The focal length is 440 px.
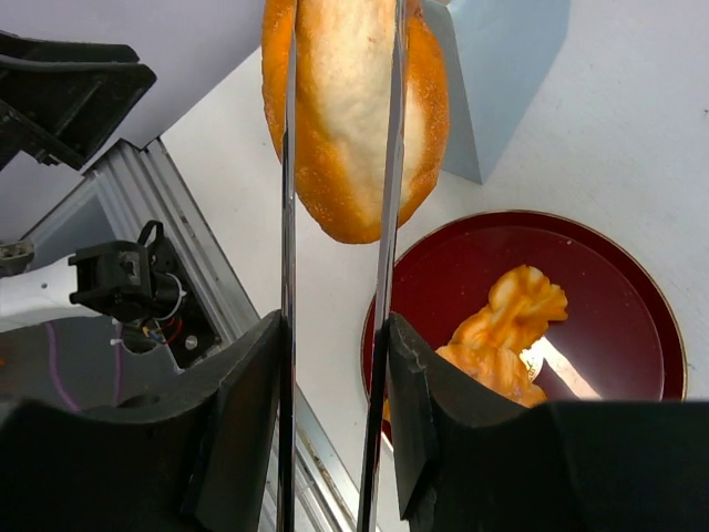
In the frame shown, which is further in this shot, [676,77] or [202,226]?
[202,226]

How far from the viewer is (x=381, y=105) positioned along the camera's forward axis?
155 millimetres

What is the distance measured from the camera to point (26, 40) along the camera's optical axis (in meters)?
0.326

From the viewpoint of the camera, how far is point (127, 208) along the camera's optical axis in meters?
0.696

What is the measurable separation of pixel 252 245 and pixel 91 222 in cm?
32.7

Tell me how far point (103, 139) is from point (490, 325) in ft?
1.213

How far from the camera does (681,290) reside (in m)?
0.413

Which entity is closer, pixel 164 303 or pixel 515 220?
pixel 515 220

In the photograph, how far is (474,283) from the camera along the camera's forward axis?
0.478 meters

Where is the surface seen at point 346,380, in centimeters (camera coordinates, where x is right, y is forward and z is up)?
(-1.0, 50.5, -12.6)

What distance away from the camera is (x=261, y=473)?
4.12 inches

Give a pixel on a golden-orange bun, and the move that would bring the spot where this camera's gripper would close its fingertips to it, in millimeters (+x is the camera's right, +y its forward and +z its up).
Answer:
(355, 111), offset (6, 5, 74)

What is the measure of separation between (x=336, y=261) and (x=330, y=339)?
98 mm

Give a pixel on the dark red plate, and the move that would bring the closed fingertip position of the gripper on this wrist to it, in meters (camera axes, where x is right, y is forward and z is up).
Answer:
(620, 321), offset (0.267, 0.272, -0.032)

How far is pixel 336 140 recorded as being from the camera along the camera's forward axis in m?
0.158

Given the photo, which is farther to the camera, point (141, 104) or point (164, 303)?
point (141, 104)

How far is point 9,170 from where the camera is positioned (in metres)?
0.646

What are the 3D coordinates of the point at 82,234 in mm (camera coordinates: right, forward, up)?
(-455, 718, 64)

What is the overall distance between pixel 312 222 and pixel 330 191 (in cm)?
40.0
